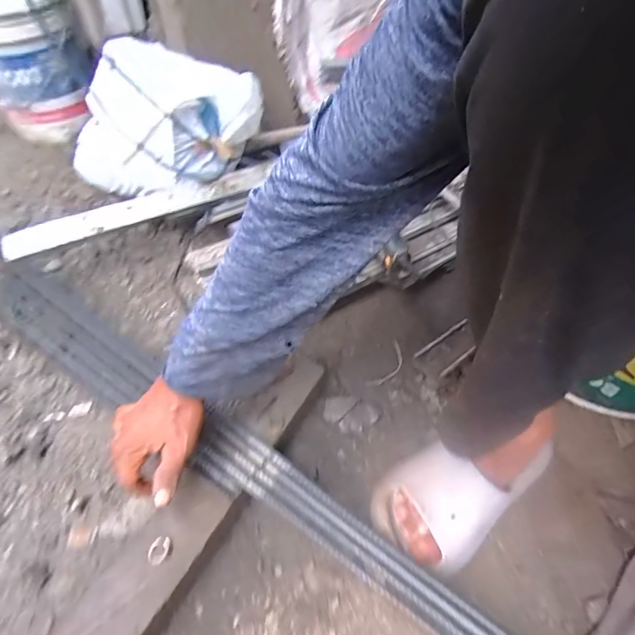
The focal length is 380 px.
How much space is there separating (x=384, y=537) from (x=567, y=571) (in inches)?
9.45

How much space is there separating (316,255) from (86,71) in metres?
1.084

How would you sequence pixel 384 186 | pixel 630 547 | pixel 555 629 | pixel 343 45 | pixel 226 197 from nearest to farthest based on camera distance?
pixel 384 186 < pixel 555 629 < pixel 630 547 < pixel 226 197 < pixel 343 45

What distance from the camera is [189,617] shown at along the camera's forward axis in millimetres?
383

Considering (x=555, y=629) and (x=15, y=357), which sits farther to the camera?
(x=15, y=357)

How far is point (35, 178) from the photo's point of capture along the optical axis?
3.348 ft

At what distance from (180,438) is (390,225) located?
29.9 centimetres

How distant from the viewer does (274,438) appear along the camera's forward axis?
479 mm

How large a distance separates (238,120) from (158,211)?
0.238m

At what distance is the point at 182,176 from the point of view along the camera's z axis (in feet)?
2.613

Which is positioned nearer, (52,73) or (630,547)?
(630,547)

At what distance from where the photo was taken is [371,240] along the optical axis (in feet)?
1.186

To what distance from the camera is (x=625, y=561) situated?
0.424m

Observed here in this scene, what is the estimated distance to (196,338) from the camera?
0.395 metres

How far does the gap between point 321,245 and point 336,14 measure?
877 millimetres

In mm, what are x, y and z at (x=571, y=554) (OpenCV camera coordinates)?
(309, 289, 439)

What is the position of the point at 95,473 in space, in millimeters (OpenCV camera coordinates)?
(-293, 209, 509)

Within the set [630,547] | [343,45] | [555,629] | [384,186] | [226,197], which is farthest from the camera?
[343,45]

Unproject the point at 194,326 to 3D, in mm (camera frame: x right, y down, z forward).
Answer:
(-126, 10, 401)

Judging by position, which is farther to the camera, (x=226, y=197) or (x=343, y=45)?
(x=343, y=45)

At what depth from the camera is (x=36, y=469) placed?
0.510m

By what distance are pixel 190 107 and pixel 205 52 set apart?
0.722 feet

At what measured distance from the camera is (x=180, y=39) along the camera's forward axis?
0.832m
